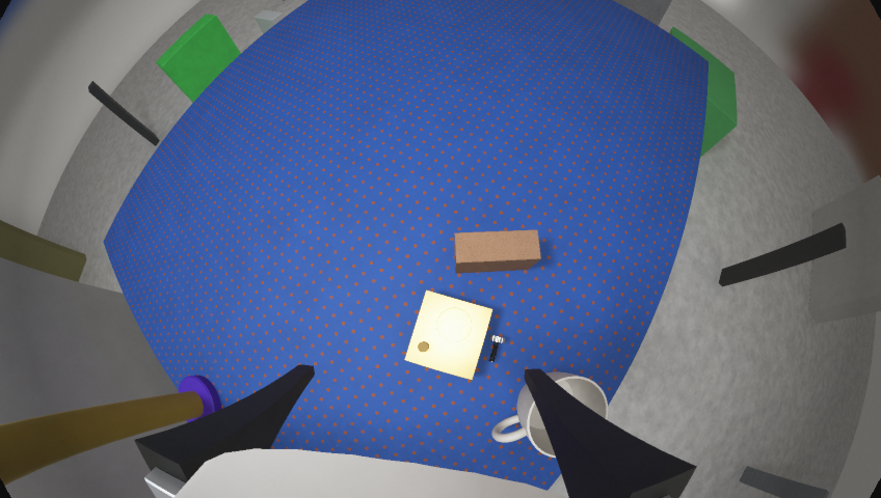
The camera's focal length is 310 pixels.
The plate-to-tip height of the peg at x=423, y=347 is 0.4 in.
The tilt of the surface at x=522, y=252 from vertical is 90°.
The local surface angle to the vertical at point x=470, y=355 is 90°.
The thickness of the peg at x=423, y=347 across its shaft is 0.5 in.
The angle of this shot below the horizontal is 75°.
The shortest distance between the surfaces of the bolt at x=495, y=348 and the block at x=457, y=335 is 0.3 in.
